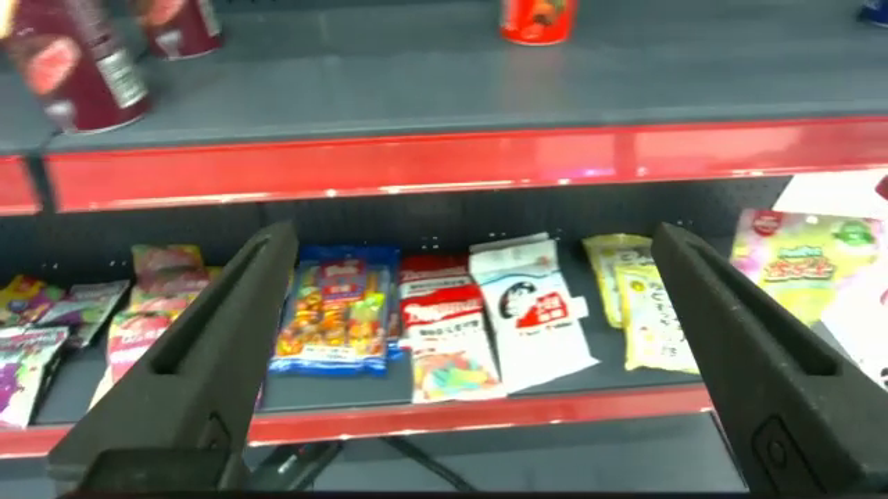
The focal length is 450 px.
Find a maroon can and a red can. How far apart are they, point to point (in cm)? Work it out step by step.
Maroon can: at (181, 22), depth ≈ 40.9 cm
Red can: at (537, 20), depth ≈ 41.6 cm
Offset across the image ≈ 32.6 cm
Depth offset = 41.6 - 40.9 = 0.7 cm
Distance = √(offset across the image² + depth offset²) = √(32.6² + 0.7²) = 32.6 cm
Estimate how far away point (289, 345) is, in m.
0.646
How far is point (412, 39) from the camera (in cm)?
44.9
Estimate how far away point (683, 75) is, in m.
0.371
